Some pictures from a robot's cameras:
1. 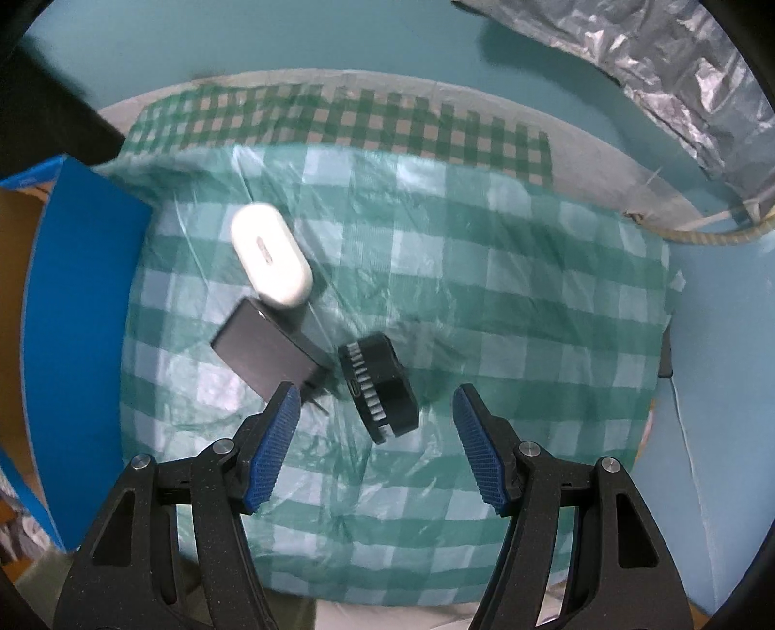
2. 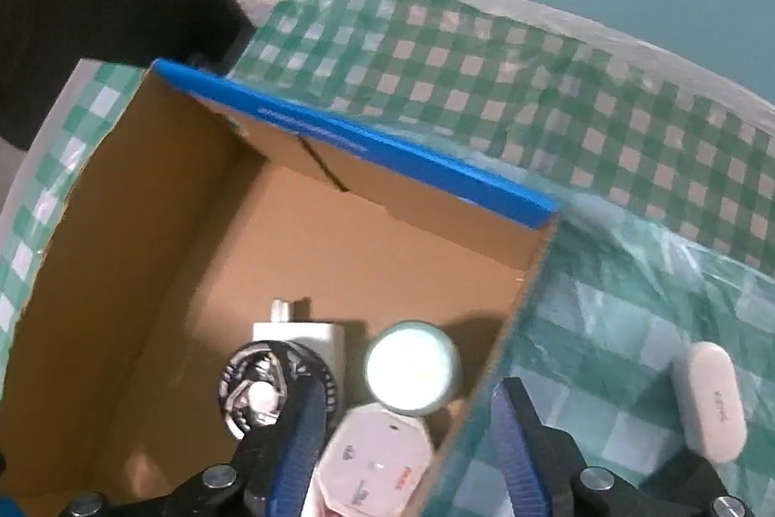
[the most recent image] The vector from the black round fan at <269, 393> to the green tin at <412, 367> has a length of 74 millimetres.
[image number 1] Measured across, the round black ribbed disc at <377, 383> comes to 27 millimetres.
